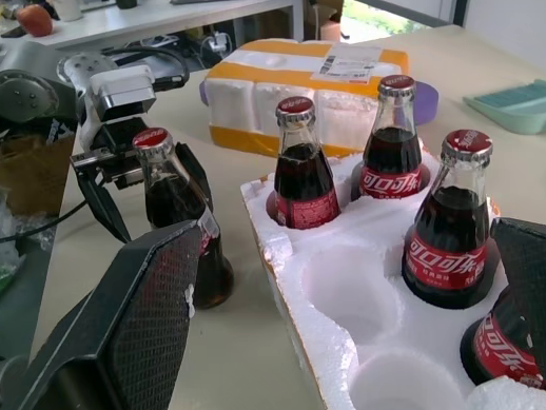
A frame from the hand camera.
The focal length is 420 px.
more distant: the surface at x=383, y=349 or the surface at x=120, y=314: surface at x=383, y=349
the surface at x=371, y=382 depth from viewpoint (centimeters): 26.1
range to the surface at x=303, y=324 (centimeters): 25.4
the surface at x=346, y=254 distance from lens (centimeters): 30.5
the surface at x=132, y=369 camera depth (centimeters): 6.5
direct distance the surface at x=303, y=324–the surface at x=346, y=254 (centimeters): 7.1
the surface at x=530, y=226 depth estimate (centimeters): 8.9
